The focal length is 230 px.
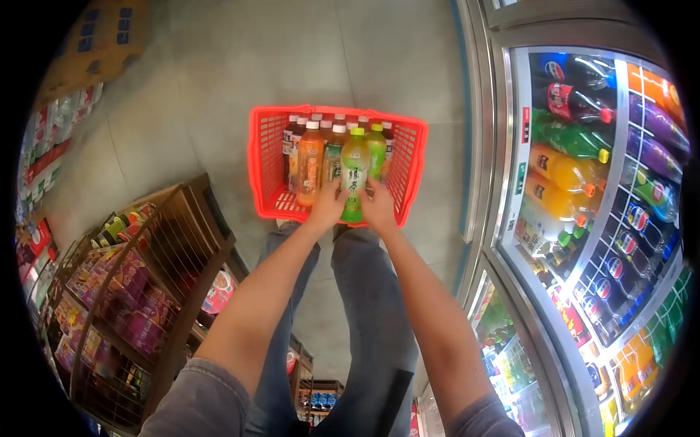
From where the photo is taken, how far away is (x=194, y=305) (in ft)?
1.71

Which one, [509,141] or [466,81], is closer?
[509,141]

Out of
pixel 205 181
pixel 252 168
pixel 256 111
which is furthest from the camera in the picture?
pixel 205 181

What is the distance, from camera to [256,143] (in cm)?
47.0

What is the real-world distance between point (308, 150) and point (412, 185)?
25.9cm

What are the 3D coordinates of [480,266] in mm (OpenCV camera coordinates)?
(458, 196, 728)

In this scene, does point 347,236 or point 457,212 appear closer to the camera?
point 347,236

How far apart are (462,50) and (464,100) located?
16.8 centimetres

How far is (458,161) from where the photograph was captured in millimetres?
709

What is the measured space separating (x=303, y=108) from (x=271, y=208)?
290 mm

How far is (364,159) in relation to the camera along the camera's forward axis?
0.50 m

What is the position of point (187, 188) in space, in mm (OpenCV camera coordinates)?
(-569, -87, 596)

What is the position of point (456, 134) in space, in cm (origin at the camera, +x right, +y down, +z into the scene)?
(33.2, -26.3, 66.2)

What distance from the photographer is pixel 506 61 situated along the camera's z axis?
0.35 m

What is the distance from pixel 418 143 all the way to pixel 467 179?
326 mm

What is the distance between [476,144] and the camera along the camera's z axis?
0.59 meters

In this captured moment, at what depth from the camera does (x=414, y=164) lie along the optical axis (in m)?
0.50

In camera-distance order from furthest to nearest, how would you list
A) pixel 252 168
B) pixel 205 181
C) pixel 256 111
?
pixel 205 181 > pixel 252 168 > pixel 256 111

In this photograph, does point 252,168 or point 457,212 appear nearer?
point 252,168

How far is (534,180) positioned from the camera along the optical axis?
1.588 feet

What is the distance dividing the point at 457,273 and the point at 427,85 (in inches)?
33.07

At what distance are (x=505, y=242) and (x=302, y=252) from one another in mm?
648

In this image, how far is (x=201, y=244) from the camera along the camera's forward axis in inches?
25.23
